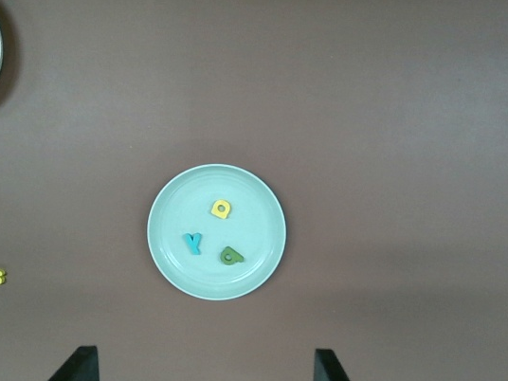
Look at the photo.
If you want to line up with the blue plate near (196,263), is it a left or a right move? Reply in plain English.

To center on the blue plate near (196,263), the arm must translate left.

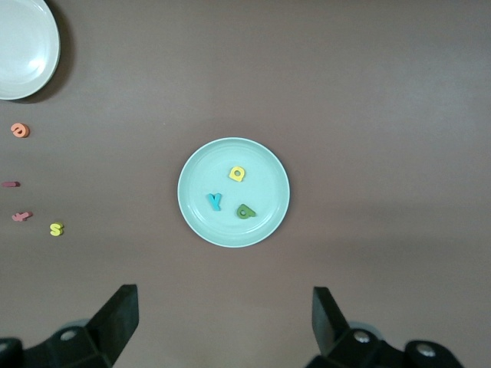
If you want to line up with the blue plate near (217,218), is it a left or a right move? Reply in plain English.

To center on the blue plate near (217,218), the arm must translate left.

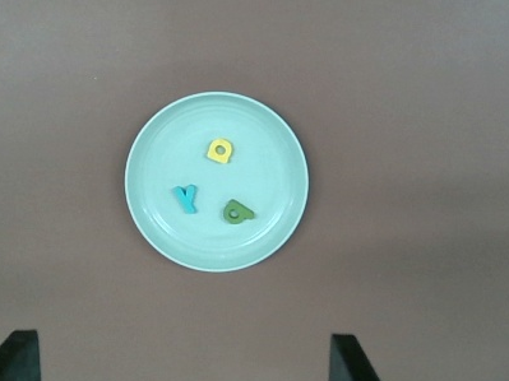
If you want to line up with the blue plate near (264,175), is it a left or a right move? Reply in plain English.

To center on the blue plate near (264,175), the arm must translate right.

